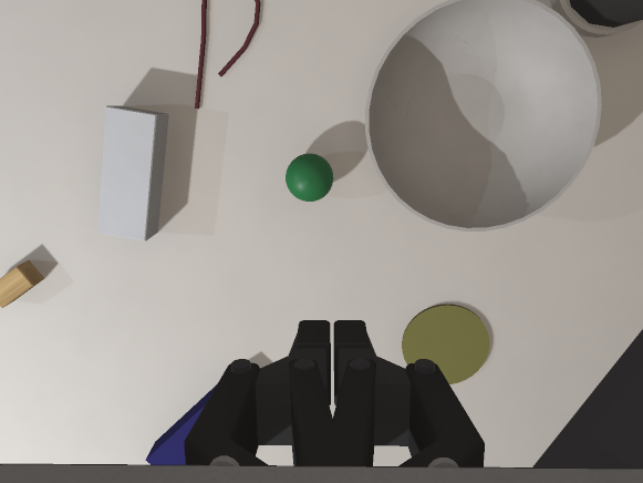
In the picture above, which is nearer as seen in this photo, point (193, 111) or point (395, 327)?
point (193, 111)

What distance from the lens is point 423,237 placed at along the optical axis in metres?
0.49

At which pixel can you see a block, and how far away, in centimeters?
(132, 172), 44.0 centimeters

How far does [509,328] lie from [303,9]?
1.174ft

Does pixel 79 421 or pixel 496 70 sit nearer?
pixel 496 70

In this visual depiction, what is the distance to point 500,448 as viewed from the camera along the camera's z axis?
1.779ft

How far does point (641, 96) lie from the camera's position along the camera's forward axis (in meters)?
0.45

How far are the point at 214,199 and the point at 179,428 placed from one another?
0.23m

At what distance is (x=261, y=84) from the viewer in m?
0.45

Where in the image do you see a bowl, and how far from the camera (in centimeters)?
[483,111], 45.1 centimeters

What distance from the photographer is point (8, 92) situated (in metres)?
0.46

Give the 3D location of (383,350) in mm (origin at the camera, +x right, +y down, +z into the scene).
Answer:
(63, 110, 517)

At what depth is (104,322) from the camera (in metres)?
0.52

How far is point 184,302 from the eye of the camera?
50.8 cm

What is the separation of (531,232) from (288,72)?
27.0 cm

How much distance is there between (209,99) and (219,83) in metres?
0.02

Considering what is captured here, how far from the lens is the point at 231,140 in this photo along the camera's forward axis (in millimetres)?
466

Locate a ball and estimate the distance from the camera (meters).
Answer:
[309,177], 0.431 meters

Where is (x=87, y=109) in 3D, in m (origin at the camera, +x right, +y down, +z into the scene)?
(-0.214, -0.122, 0.462)

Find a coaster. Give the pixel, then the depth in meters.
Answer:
[447,340], 0.508 meters
